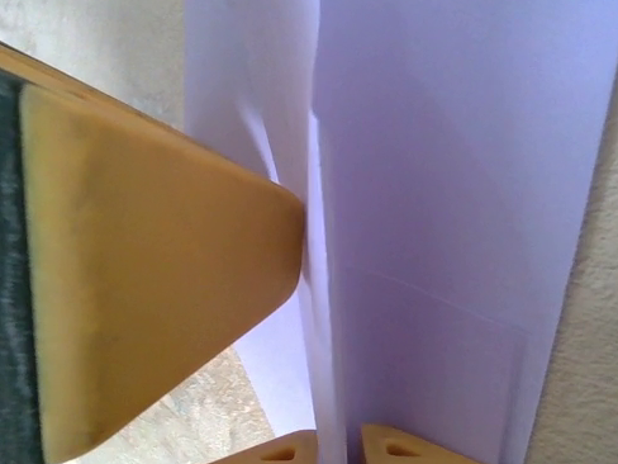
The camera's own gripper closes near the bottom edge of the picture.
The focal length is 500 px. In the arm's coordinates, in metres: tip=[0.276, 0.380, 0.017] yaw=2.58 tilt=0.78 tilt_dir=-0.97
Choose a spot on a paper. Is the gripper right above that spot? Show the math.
Paper: pixel (459, 91)
Going straight down, the gripper lands at: (342, 449)
Offset right in the image ≈ 0.020 m
Offset up in the image ≈ 0.062 m
Image right, in the arm's axes = (cos(yaw), sin(yaw)) = (cos(2.58), sin(2.58)) = (-0.846, 0.533)
Image up, in the arm's axes = (-sin(yaw), cos(yaw)) = (-0.533, -0.846)
Move = offset right × image right + offset up × image up = 0.020 × (-0.846, 0.533) + 0.062 × (-0.533, -0.846) = (-0.050, -0.042) m
Goal = tip + move = (0.276, 0.380) + (-0.050, -0.042) = (0.226, 0.338) m
Distance to move = √((-0.050)² + (-0.042)²) = 0.065 m
Lined up (within 0.02 m)? 0.065 ≥ 0.02, so no
